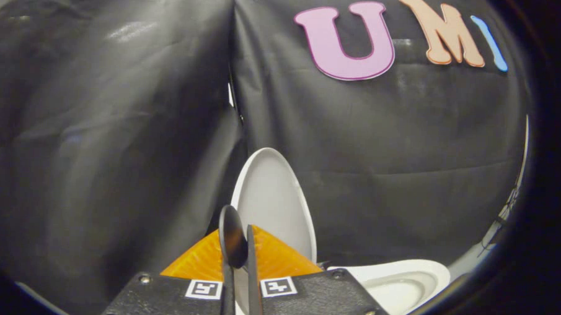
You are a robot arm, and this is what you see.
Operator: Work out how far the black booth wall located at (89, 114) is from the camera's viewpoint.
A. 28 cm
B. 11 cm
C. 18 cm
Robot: C
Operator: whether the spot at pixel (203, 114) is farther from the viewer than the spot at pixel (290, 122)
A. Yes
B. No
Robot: B
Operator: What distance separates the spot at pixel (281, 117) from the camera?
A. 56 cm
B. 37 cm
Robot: A
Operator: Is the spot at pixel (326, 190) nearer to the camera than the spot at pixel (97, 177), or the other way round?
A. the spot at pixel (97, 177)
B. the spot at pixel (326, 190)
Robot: A
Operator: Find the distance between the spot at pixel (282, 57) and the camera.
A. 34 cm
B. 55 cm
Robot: B
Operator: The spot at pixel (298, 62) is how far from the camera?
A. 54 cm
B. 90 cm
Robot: A
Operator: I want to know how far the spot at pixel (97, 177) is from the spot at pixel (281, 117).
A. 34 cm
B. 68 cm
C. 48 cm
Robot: C
